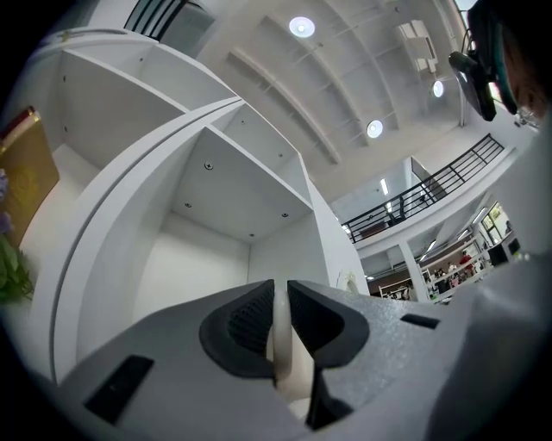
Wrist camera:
**Question:** Can you tell if the surface at (344, 257) is closer to the camera than the surface at (232, 183)? Yes or no?
**Answer:** No

**Question:** The surface at (220, 189) and the surface at (308, 120): which of them is farther from the lens?
**Answer:** The surface at (308, 120)

**Question:** What's the camera's distance to the surface at (373, 158) (cm)?
**Answer:** About 395 cm

**Question:** In this photo, does the surface at (353, 177) lie less than 630 cm from the point the shot was taken from? Yes or no?
**Answer:** Yes

**Question:** Guess how far the surface at (390, 184) is from the lens. Answer in cm.
**Answer:** About 420 cm

